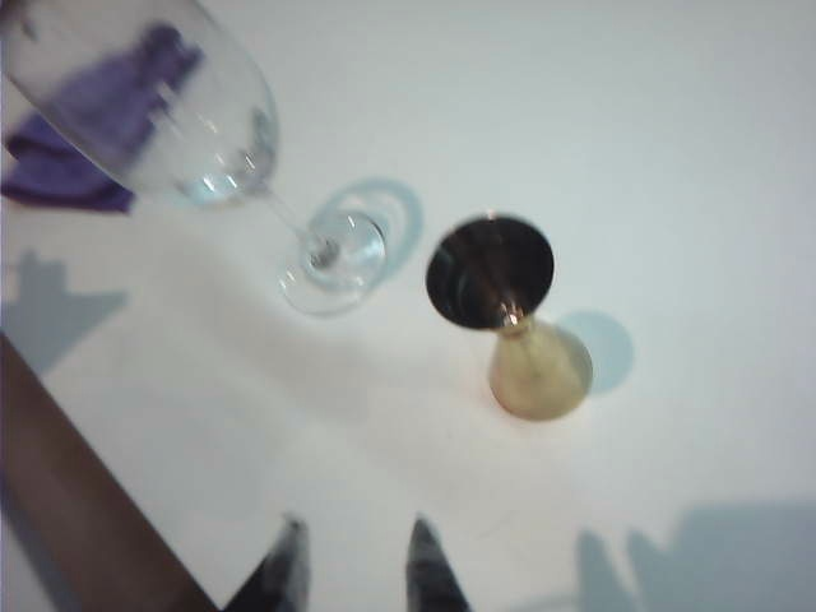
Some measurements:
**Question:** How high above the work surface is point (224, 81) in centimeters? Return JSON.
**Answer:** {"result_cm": 15.5}

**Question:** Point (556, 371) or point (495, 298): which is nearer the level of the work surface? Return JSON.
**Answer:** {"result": "point (556, 371)"}

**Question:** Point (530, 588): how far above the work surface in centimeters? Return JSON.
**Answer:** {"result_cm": 0.0}

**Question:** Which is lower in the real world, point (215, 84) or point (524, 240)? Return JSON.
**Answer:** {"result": "point (524, 240)"}

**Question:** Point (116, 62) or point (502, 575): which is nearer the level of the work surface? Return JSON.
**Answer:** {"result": "point (502, 575)"}

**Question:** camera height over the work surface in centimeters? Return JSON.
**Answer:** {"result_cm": 28.7}

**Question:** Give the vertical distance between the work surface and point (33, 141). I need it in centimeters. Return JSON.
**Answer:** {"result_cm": 1.6}

